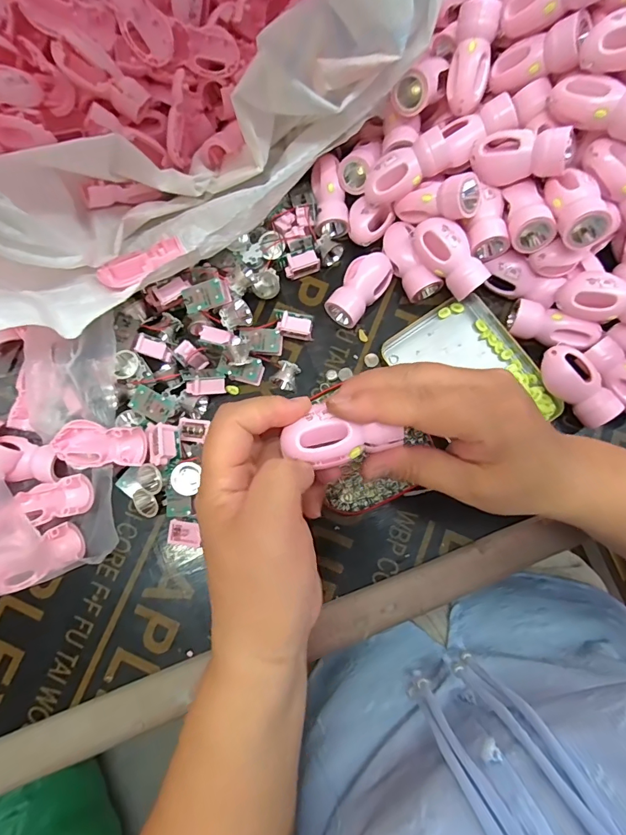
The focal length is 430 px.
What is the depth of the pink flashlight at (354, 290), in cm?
35.6
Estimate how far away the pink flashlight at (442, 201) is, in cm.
33.3
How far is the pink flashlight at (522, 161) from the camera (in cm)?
31.2
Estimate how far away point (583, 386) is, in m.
0.32
